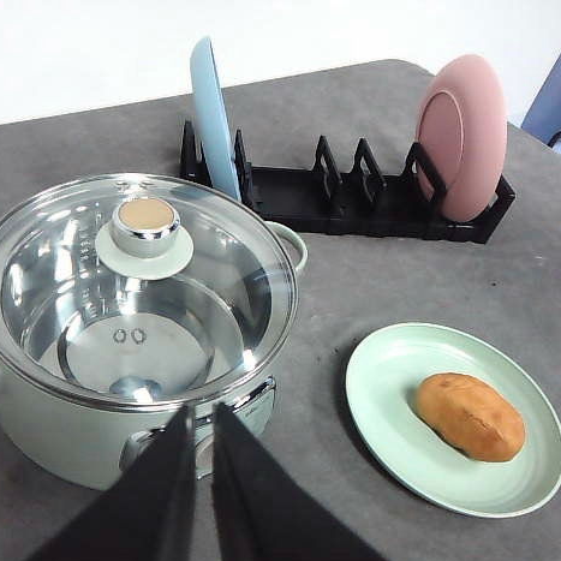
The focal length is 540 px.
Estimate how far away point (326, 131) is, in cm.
88.8
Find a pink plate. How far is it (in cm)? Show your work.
Location: (460, 132)
Edges: (461, 57), (461, 221)
Apparent size = 221 - 57 = 164 px
True size ~ 19.3 cm
Distance = focal length * true size / apparent size = 540 * 19.3 / 164 = 63.5 cm
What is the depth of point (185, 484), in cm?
9.5
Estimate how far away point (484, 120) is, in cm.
59.5
